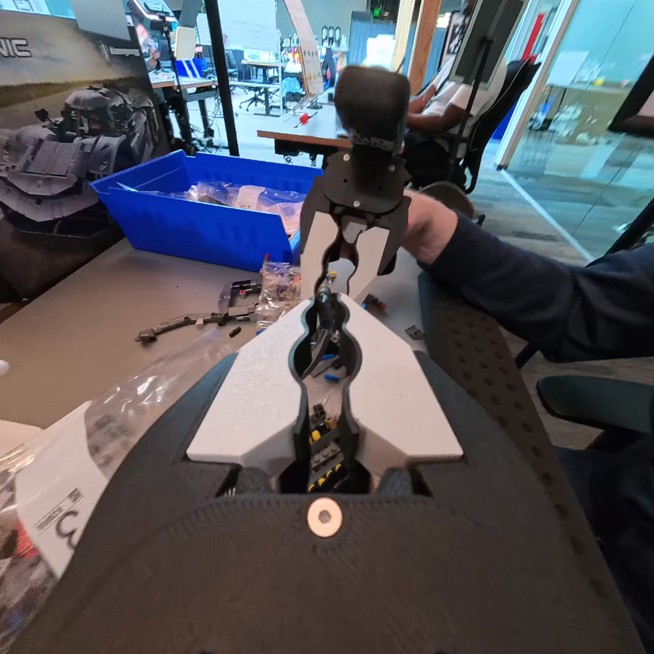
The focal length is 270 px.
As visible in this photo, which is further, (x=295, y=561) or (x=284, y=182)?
(x=284, y=182)

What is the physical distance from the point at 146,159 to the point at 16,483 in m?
0.543

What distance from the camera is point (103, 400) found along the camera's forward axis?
0.229 meters

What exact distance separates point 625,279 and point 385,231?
0.952 ft

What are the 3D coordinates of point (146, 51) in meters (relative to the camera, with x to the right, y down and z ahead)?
(-1.452, -2.220, 2.210)

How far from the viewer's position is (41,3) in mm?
3115

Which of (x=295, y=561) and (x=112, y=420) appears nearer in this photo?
(x=295, y=561)

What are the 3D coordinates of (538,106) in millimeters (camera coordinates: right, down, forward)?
(2620, -2743, 3407)

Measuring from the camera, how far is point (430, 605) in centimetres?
4.0

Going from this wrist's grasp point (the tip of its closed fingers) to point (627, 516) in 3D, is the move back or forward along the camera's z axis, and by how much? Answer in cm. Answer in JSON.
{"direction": "forward", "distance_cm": 9.0}

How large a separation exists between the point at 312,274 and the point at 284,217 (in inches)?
10.65

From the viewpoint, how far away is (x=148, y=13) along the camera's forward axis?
2.018m

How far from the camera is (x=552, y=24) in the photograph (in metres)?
2.927

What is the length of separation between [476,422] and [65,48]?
1.962 feet

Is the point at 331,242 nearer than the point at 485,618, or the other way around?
the point at 485,618

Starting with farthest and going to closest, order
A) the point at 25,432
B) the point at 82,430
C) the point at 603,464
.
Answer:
the point at 603,464 → the point at 25,432 → the point at 82,430

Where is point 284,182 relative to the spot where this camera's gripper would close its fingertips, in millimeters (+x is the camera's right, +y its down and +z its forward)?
(-80, -254, 361)

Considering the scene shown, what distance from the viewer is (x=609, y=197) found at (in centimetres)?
292.1

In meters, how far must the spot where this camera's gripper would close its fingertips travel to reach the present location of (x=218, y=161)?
0.510

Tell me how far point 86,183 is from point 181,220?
0.161 m

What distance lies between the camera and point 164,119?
249.8 cm

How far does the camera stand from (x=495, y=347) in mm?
317

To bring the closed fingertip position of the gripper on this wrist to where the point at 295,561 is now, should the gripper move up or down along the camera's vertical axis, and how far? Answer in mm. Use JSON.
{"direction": "down", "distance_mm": 53}

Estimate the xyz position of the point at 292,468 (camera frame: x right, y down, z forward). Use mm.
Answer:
(-26, 105, 204)

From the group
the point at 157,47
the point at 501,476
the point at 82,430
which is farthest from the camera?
the point at 157,47

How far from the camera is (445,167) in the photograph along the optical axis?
169.1cm

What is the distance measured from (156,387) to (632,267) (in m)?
0.519
